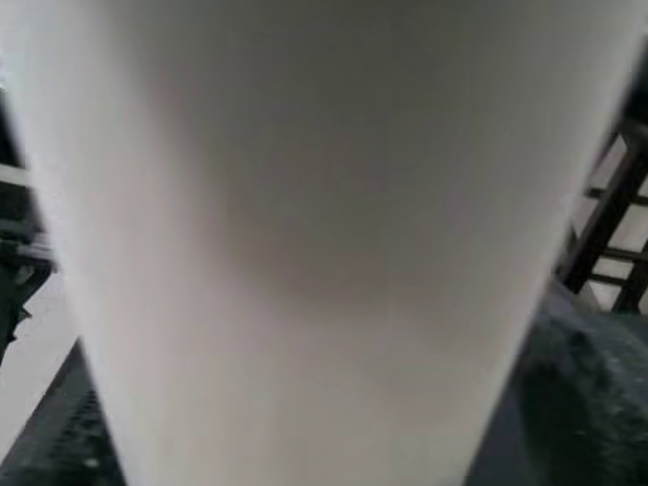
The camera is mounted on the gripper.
What's the camera depth reading for the spot at (73, 432) in centimetres? Answer in JSON.
Answer:
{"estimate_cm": 5.8}
What's the camera depth reading for the leg @ (321, 229) in centimetres? Answer in JSON.
Answer:
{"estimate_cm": 4.7}
What's the camera depth reading for the spot at (609, 458) in centimetres? Answer in JSON.
Answer:
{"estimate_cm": 6.2}
